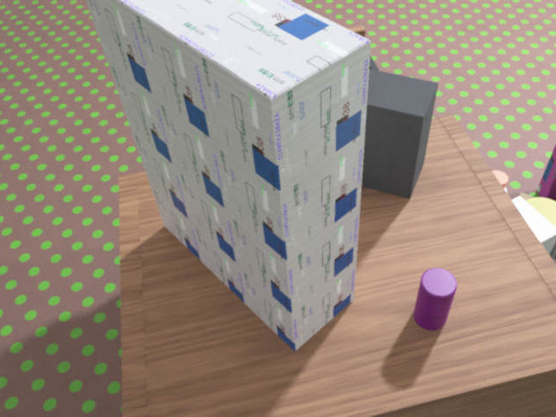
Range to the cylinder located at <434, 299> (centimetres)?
~34.9 cm
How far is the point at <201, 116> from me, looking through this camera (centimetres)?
~27.9 cm
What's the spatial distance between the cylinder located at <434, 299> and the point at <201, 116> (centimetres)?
~18.9 cm
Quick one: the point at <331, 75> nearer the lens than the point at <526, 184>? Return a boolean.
true
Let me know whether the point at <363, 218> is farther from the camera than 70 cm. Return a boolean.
false
